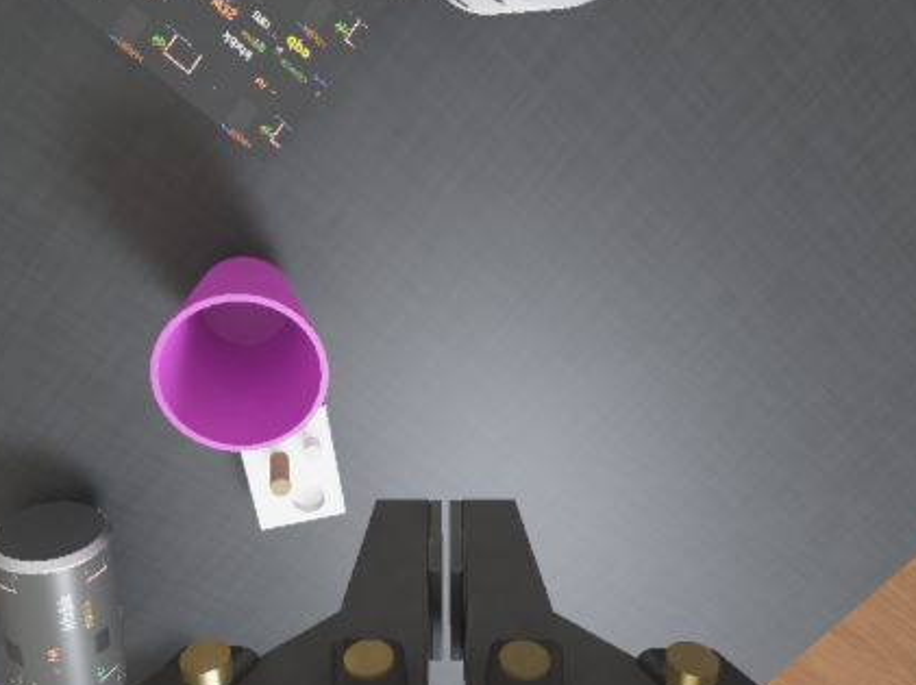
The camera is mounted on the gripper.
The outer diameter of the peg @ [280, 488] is 1.2 centimeters.
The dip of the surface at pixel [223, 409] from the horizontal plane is 83°.
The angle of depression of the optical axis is 64°.
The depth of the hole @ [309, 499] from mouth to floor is 0.8 centimeters.
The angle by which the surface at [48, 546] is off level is 90°.
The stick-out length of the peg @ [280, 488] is 3.2 centimeters.
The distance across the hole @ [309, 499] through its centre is 2.1 centimeters.
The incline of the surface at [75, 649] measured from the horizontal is 24°.
